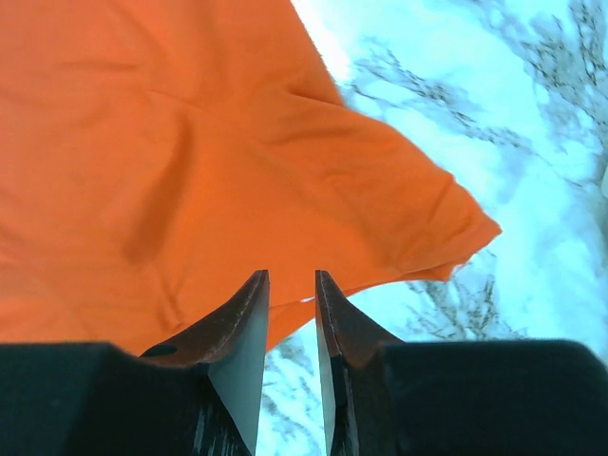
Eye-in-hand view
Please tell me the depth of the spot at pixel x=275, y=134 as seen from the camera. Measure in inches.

9.9 in.

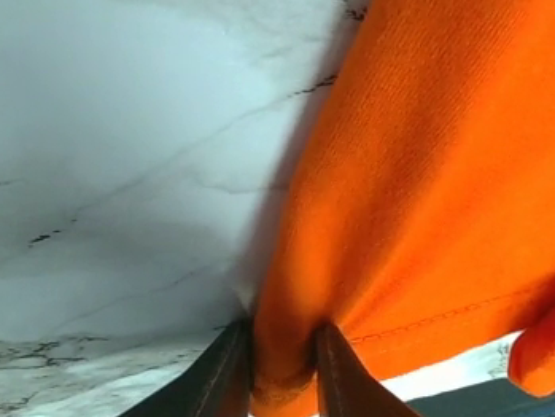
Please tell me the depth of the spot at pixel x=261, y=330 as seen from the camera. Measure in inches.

5.5 in.

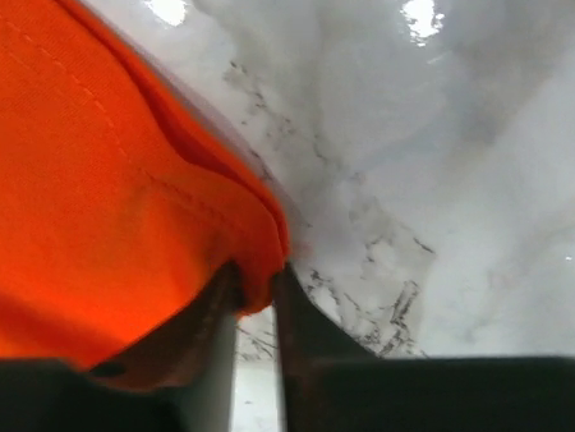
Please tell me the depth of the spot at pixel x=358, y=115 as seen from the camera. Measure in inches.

4.6 in.

